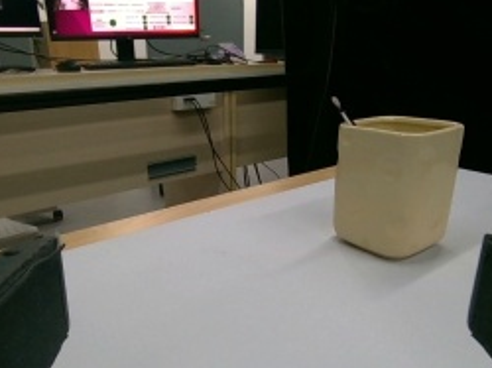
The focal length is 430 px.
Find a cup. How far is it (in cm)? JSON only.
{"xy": [398, 150], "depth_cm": 32.8}
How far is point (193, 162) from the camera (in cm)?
166.8
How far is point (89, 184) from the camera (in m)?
1.462
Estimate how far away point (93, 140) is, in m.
1.419
